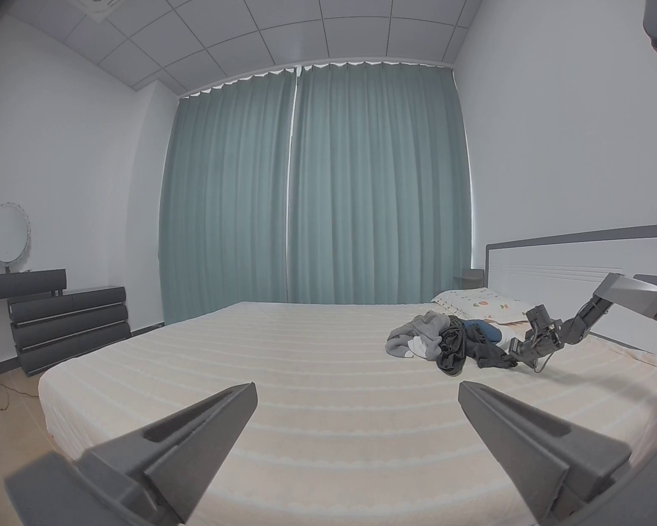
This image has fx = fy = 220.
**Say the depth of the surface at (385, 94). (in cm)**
185.3 centimeters

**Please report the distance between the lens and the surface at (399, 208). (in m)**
1.849 meters

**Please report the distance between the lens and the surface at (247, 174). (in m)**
2.061 meters

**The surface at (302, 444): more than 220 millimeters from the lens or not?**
Yes

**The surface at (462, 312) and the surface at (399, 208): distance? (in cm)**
111.5 centimeters

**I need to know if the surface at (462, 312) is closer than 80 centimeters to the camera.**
No

